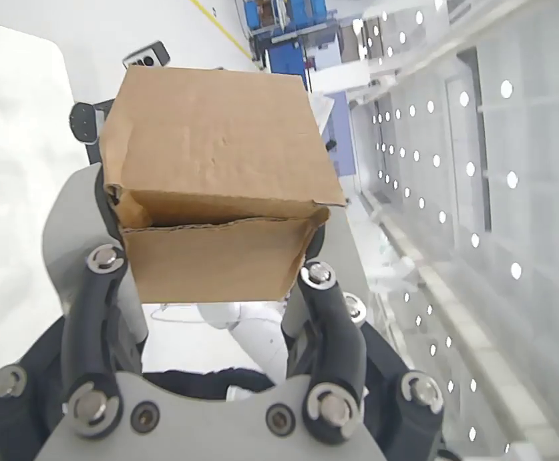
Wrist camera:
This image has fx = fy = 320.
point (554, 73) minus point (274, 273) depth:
6.09m
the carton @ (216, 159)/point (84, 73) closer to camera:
the carton @ (216, 159)
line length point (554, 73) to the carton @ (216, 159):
8.45m
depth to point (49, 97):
0.57m
